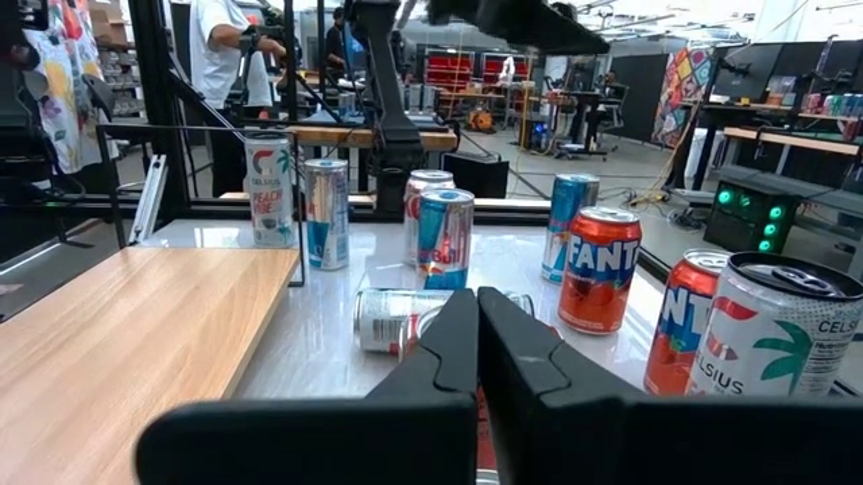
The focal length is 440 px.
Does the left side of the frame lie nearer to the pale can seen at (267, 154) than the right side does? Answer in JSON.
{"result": "yes"}

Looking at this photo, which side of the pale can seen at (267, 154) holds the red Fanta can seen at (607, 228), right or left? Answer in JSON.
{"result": "right"}

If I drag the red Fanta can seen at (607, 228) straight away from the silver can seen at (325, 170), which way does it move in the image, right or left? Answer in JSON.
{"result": "right"}

